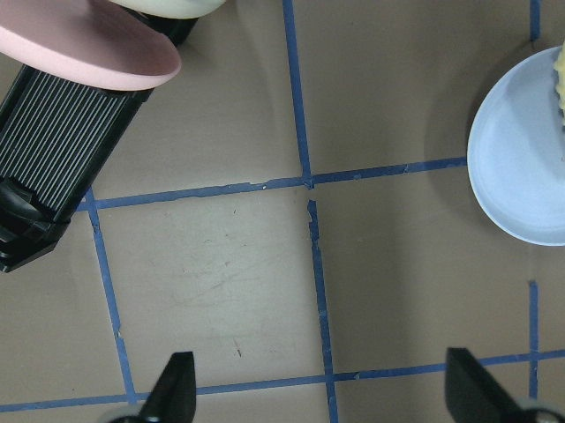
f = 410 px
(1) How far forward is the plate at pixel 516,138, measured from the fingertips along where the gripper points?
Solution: ~285 mm
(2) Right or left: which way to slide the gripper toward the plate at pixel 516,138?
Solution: Right
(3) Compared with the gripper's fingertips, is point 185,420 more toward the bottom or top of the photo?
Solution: Bottom
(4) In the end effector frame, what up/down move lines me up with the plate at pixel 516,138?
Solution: Up 105 mm
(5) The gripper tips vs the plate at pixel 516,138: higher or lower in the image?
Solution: Lower
